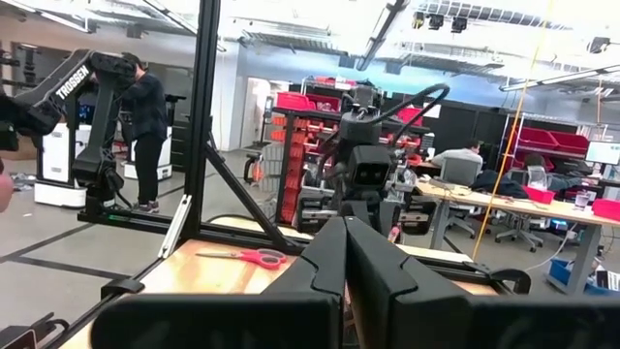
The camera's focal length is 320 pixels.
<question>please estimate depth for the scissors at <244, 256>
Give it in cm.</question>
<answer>The depth is 68.9cm.</answer>
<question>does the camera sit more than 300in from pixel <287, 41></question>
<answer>no</answer>
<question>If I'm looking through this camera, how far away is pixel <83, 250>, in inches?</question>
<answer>Estimated at 87.1in.</answer>
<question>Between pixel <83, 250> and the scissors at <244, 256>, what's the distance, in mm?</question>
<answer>Estimated: 2148mm.</answer>
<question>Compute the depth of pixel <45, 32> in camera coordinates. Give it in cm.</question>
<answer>Around 461.2cm.</answer>
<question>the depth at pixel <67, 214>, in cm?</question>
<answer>The camera is 276.4cm from pixel <67, 214>.</answer>
